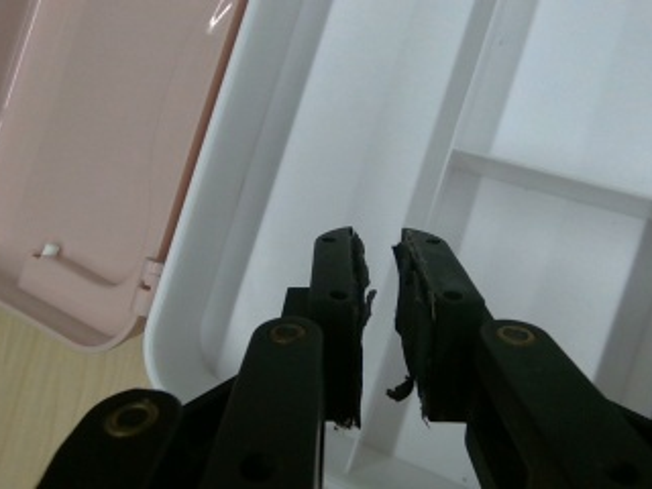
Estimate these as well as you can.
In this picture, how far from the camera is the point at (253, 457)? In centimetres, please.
5.1 centimetres
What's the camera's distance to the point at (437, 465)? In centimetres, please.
15.2 centimetres
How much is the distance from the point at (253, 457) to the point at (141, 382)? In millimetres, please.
285 millimetres
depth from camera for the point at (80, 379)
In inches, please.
12.4 inches
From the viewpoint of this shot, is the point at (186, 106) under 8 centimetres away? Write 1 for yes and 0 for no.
0
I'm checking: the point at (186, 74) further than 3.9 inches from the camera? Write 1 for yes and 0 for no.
1
